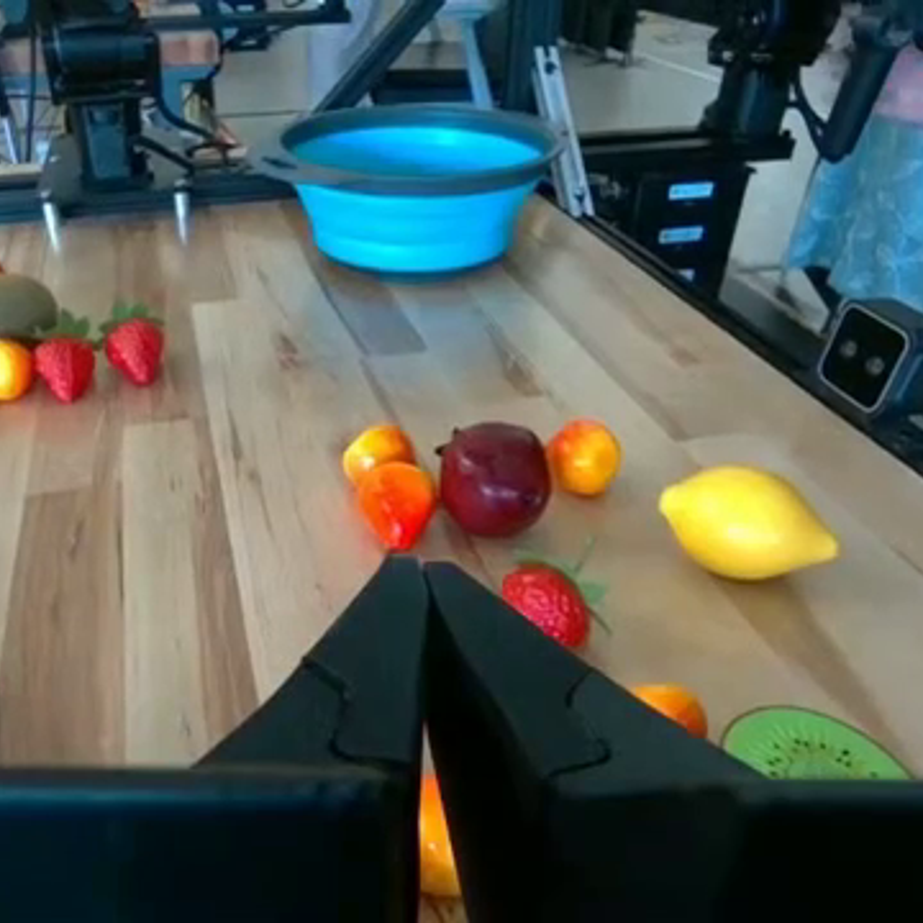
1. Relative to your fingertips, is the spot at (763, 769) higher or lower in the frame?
Lower.
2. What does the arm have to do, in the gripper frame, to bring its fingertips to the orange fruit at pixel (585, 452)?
Right by 0.096 metres; down by 0.063 metres; forward by 0.250 metres.
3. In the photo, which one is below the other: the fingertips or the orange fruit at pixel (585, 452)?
The fingertips.
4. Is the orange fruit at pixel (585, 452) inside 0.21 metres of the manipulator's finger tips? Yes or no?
No.
